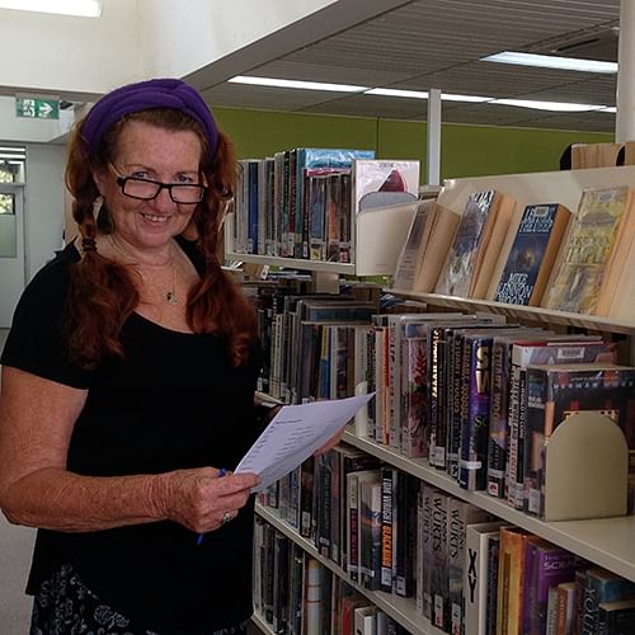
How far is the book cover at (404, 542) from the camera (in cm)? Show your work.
Edge pixels: (407, 474), (402, 596)
True size ≈ 29.0 cm
Size in the image = sqrt((407 - 402)^2 + (596 - 474)^2) = 122 px
Focal length ≈ 900 px
Distance from the camera = focal length * true size / size in the image = 900 * 29.0 / 122 = 213.9 cm
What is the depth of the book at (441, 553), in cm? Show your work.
Edge pixels: (440, 494), (439, 628)
True size ≈ 29.1 cm
Size in the image = sqrt((440 - 439)^2 + (628 - 494)^2) = 134 px
Distance from the camera = focal length * true size / size in the image = 900 * 29.1 / 134 = 195.4 cm
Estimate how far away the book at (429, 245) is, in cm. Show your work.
Edge pixels: (437, 199), (406, 291)
True size ≈ 22.8 cm
Size in the image = sqrt((437 - 406)^2 + (291 - 199)^2) = 97 px
Distance from the camera = focal length * true size / size in the image = 900 * 22.8 / 97 = 211.5 cm
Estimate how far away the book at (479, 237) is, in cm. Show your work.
Edge pixels: (494, 190), (458, 297)
True size ≈ 24.7 cm
Size in the image = sqrt((494 - 458)^2 + (297 - 190)^2) = 113 px
Distance from the camera = focal length * true size / size in the image = 900 * 24.7 / 113 = 196.7 cm
